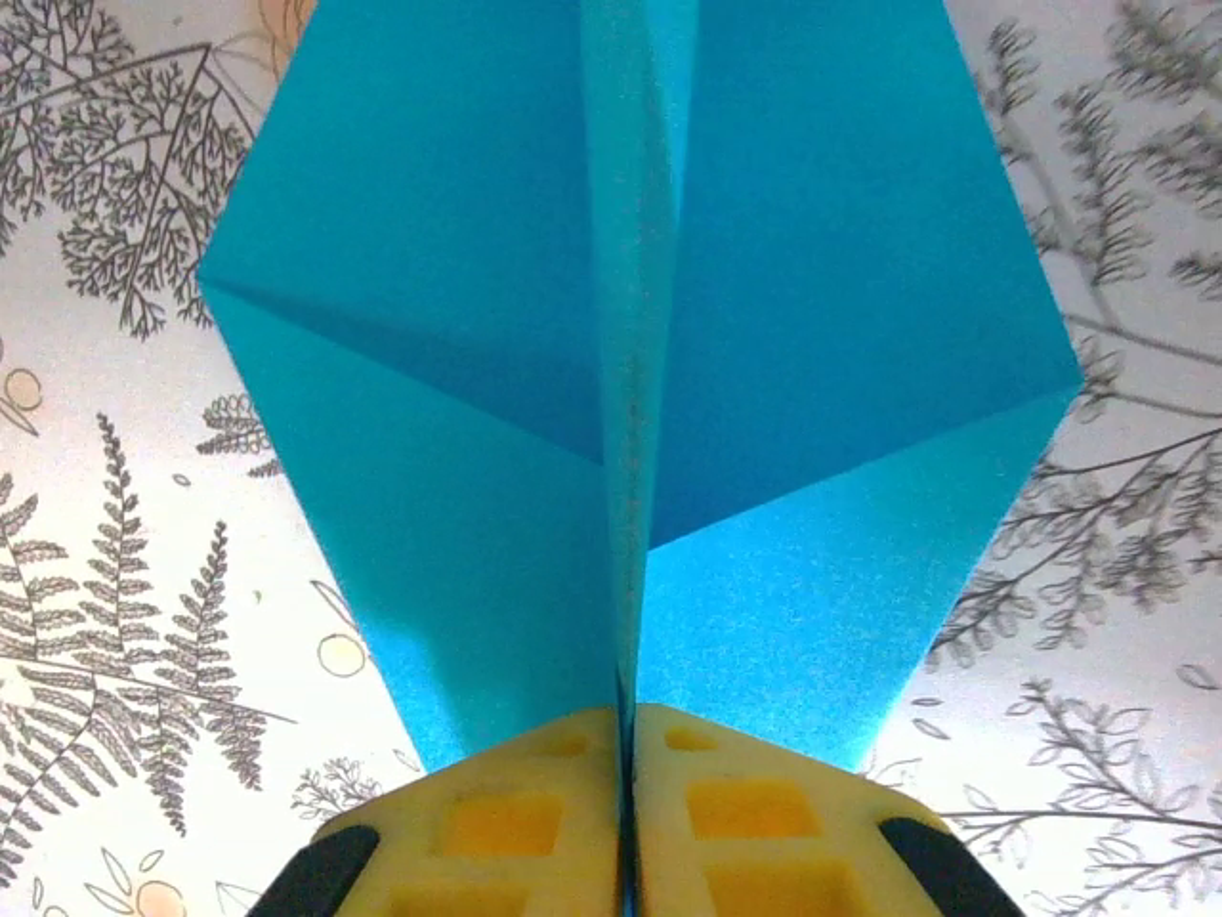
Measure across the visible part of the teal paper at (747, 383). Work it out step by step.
Real span: about 9.0 cm
Opposite edges: (247, 383), (1077, 383)
Span in pixels = 1077 - 247 = 830 px
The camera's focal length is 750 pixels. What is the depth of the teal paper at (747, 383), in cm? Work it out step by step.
Distance = focal length * real span / span in pixels = 750 * 9.0 / 830 = 8.1 cm
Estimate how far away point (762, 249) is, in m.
0.080
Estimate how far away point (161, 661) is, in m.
0.134
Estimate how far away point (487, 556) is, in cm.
8.7
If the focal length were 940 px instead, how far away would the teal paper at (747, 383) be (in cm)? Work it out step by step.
Distance = focal length * real span / span in pixels = 940 * 9.0 / 830 = 10.2 cm
